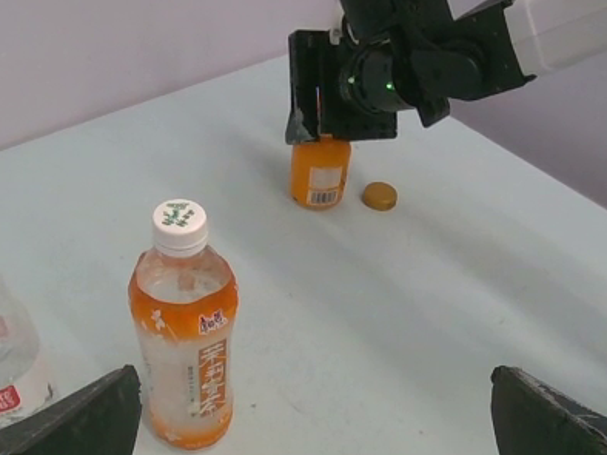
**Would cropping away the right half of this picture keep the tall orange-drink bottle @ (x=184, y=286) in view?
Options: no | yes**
yes

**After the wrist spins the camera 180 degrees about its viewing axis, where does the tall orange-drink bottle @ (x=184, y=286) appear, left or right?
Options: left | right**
right

